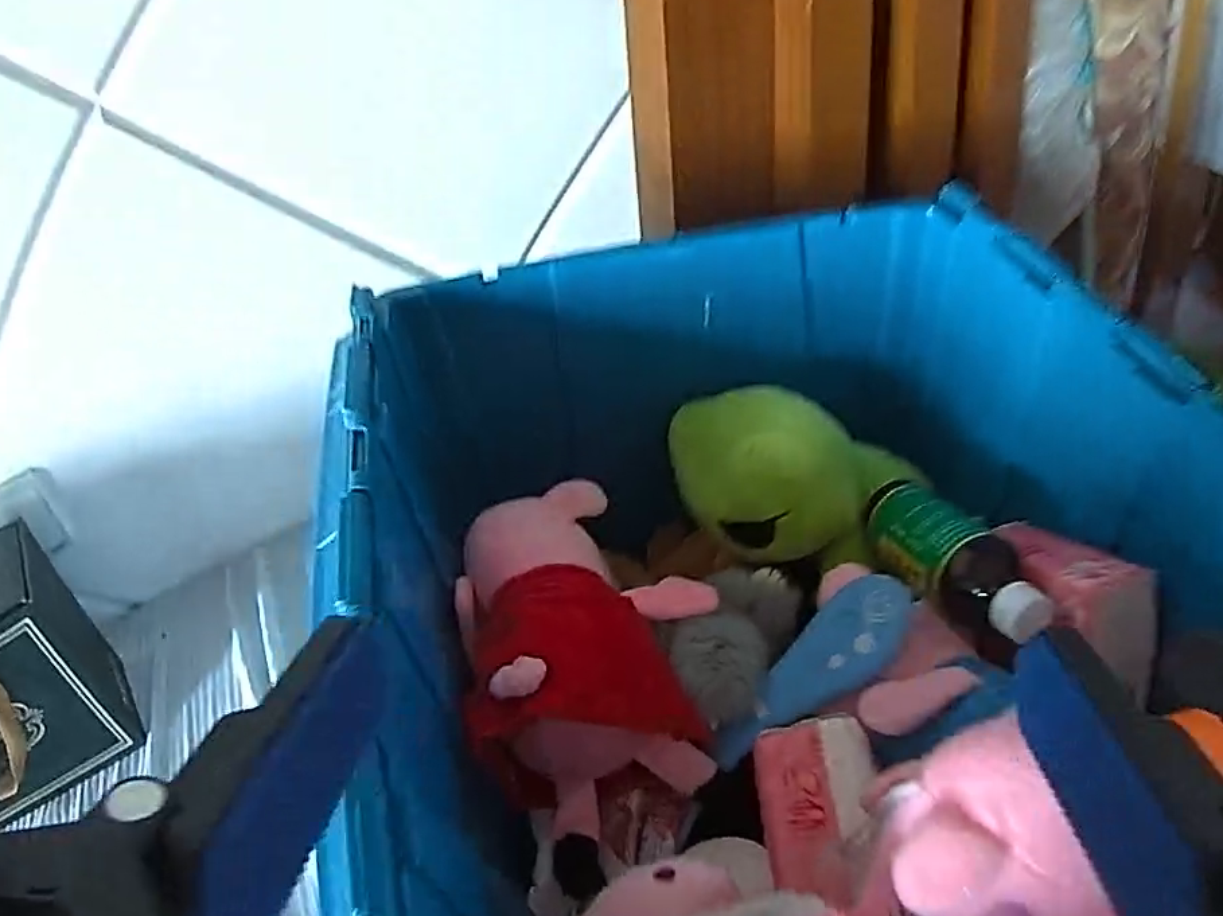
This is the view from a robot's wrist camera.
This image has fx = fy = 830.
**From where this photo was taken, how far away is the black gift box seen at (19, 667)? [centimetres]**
Close to 41.0 centimetres.

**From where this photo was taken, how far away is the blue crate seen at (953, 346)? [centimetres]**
Close to 53.5 centimetres.

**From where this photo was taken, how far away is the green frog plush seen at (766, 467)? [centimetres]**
Close to 45.8 centimetres.

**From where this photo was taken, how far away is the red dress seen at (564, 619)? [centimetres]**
Close to 36.4 centimetres.

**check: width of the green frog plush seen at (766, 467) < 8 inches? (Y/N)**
Y

